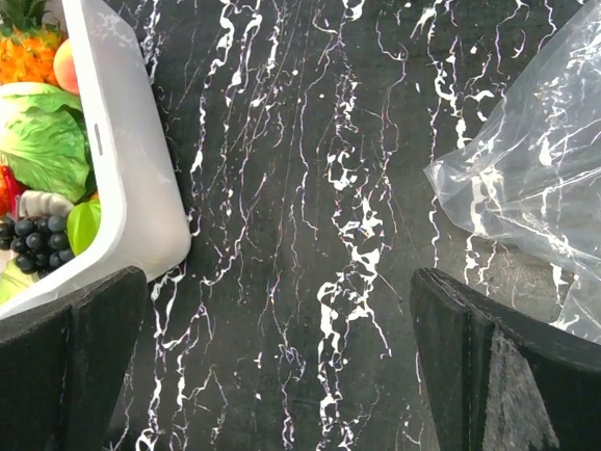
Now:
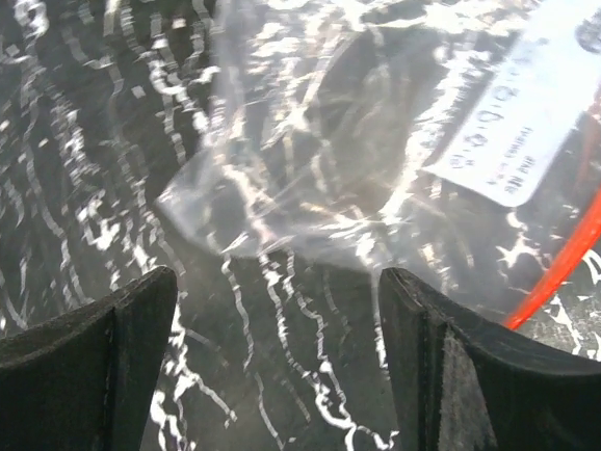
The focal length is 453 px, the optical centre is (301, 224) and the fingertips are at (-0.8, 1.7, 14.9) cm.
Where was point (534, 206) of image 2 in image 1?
out of view
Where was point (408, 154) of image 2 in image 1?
out of view
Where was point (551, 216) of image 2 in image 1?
out of view
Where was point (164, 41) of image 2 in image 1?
[453, 58]
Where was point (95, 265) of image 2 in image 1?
[324, 198]
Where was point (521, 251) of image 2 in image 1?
out of view
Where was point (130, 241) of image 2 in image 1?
[361, 192]
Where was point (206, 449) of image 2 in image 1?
[354, 369]
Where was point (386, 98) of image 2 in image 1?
out of view
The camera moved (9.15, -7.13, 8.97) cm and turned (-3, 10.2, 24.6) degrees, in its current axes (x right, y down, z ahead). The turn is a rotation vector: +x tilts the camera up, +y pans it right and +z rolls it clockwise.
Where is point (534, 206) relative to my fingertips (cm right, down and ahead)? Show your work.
In image 1: out of view, so can't triangulate
Depth by eye: about 25.7 cm
Right of the camera: about 13.4 cm
Down from the camera: about -1.1 cm
From the fingertips = (right, down, depth) - fingertips = (13.4, -1.1, 25.7) - (-0.8, 1.7, 14.9) = (14.2, -2.8, 10.8) cm
Between the fingers? no
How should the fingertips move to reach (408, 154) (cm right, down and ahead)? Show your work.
In image 1: out of view, so can't triangulate
Depth by eye: about 28.0 cm
Right of the camera = (x - centre x) * depth / focal length = (408 - 301) * 28.0 / 453 = 6.6 cm
Down from the camera = (y - centre y) * depth / focal length = (154 - 224) * 28.0 / 453 = -4.3 cm
From the fingertips = (right, down, depth) - fingertips = (6.6, -4.3, 28.0) - (-0.8, 1.7, 14.9) = (7.4, -6.0, 13.1) cm
Between the fingers? no
